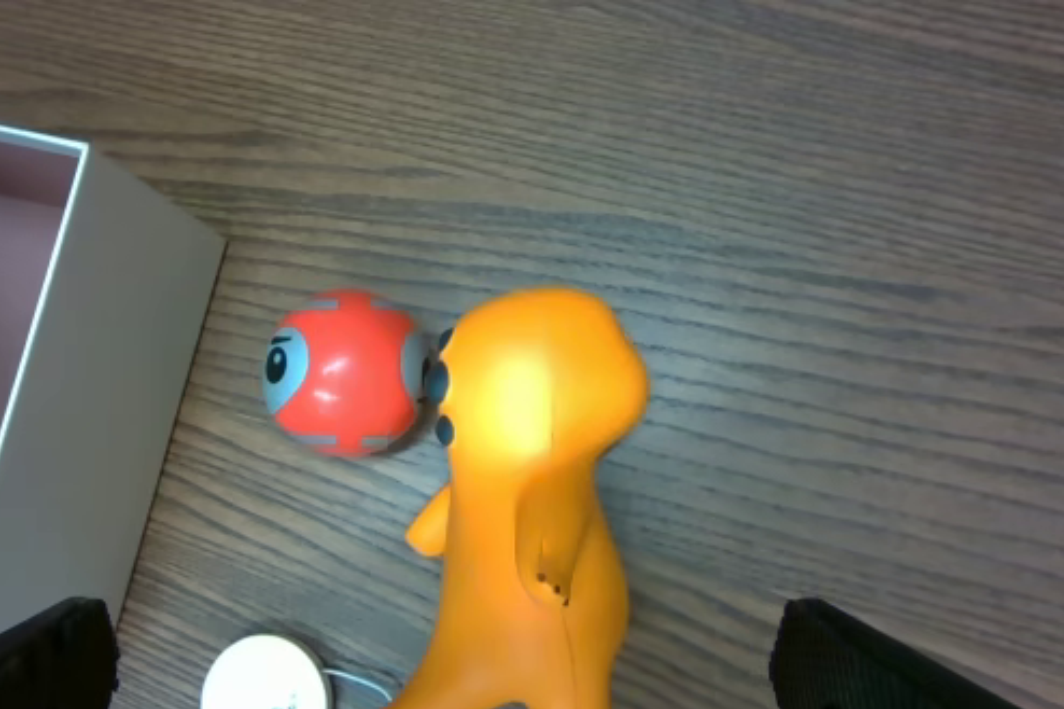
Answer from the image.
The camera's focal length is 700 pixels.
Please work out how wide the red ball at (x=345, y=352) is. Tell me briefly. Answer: 5.4 centimetres, roughly.
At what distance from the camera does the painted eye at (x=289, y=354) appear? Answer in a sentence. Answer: The camera is 22.8 centimetres from the painted eye at (x=289, y=354).
